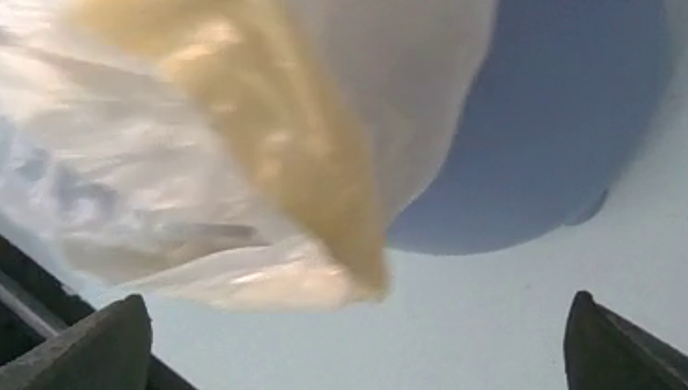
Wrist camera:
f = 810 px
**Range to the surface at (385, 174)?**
16.6 centimeters, roughly.

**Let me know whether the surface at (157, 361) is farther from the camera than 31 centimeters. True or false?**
True.

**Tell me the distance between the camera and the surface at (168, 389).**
I'd estimate 55.0 centimeters.

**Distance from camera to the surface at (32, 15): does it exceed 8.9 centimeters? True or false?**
True.

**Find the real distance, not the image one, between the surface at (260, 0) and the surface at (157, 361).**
roughly 46.9 centimeters

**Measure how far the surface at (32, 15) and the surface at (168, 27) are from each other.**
Looks like 2.3 centimeters.

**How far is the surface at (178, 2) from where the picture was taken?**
That's 12.8 centimeters.

